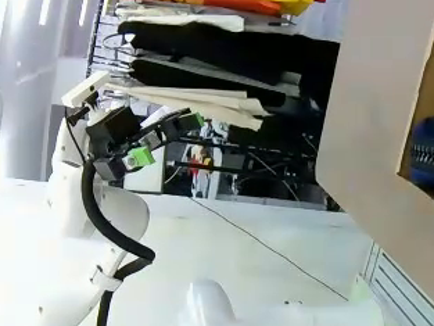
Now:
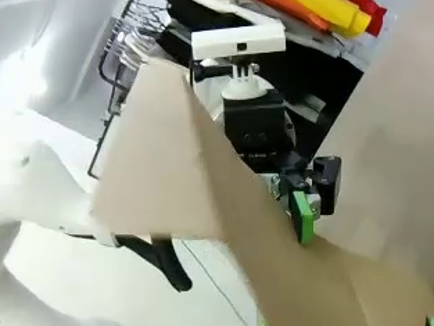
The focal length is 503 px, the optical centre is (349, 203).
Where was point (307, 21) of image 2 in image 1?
[258, 9]
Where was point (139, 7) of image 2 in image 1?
[104, 50]
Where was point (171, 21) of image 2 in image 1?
[137, 51]
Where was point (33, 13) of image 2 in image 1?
out of view
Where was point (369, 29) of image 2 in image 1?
out of view
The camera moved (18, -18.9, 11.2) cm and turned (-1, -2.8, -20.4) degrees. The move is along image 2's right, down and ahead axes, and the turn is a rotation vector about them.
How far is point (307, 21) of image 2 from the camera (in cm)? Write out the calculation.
Match in image 1: (258, 9)
Lens distortion: too large to triangulate
Depth ~ 174.3 cm
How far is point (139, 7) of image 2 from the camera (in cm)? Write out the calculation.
Match in image 1: (104, 50)
Lens distortion: too large to triangulate
Depth ~ 171.7 cm
